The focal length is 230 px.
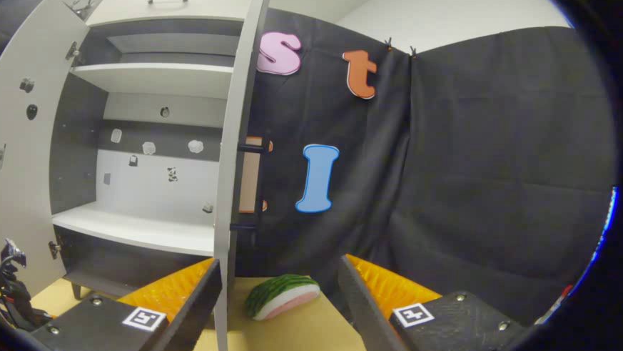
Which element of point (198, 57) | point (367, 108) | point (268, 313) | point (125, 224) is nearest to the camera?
point (125, 224)

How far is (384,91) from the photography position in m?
0.898

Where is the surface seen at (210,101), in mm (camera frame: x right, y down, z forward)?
(-300, -255, 603)

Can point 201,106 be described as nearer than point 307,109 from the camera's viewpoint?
Yes

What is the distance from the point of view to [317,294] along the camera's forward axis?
89.8 centimetres

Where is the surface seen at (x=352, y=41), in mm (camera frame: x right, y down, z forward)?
(207, -665, 848)

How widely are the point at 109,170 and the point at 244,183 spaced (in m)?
0.461

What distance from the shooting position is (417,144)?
90.0 cm

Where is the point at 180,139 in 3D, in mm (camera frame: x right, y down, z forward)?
(-388, -122, 588)

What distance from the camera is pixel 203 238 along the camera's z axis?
0.515 meters

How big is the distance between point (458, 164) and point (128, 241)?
1057 millimetres

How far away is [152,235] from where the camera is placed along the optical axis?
444 millimetres

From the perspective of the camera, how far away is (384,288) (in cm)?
10.8

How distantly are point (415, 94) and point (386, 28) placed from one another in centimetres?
77.5

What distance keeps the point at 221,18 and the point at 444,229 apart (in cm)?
101.7

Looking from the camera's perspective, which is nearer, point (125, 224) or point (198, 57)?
point (125, 224)

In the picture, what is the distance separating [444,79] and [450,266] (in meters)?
0.840

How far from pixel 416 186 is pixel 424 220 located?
0.162 m

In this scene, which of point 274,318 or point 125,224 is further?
point 274,318

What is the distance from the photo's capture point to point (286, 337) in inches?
25.88

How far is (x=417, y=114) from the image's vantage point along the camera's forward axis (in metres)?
0.911

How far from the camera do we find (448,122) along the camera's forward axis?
0.779 m

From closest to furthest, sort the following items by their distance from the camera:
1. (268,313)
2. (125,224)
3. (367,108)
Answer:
(125,224), (268,313), (367,108)
